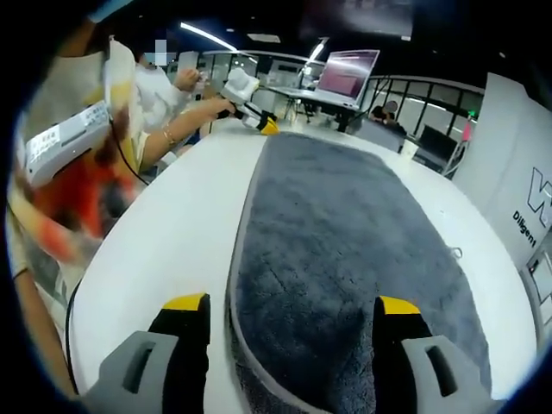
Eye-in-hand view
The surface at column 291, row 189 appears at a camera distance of 0.247 m.
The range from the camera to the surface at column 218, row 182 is 0.239 m.
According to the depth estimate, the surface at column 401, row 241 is 0.211 m from the camera.
